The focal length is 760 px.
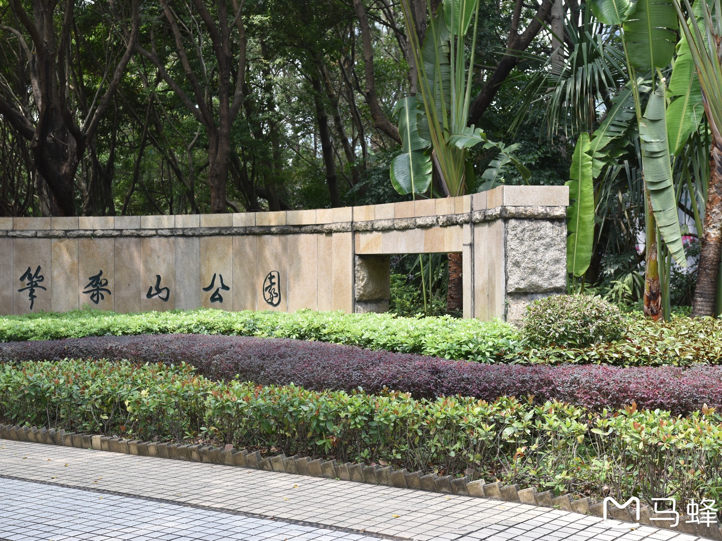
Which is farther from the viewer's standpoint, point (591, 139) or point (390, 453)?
point (591, 139)

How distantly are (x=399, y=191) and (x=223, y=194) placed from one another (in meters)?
5.51

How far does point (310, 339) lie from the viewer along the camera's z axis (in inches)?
402

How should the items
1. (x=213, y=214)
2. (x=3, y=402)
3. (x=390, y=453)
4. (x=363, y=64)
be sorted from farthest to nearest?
1. (x=363, y=64)
2. (x=213, y=214)
3. (x=3, y=402)
4. (x=390, y=453)

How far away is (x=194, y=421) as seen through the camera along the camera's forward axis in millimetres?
6645

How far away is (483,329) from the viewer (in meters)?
8.67

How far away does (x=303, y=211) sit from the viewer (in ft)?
43.9

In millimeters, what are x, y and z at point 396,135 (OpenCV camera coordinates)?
(826, -3141, 17622)

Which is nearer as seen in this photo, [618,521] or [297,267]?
[618,521]

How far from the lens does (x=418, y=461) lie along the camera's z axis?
5455 millimetres

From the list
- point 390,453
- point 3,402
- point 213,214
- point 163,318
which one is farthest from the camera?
point 213,214

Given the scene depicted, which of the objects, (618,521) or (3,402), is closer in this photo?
(618,521)

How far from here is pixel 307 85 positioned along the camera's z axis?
74.3 ft

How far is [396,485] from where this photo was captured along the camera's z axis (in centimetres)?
524

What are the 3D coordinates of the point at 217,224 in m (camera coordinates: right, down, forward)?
(-2.71, -0.86, 14.19)

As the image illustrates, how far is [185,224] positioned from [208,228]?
478 millimetres

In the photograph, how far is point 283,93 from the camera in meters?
22.1

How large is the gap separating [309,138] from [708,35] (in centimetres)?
2211

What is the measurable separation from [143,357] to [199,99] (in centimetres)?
915

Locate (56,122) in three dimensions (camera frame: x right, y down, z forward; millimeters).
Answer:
(-6436, -3136, 15901)

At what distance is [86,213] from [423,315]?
14314 mm

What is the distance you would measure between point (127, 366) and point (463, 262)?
5013 millimetres

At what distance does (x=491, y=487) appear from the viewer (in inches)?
195
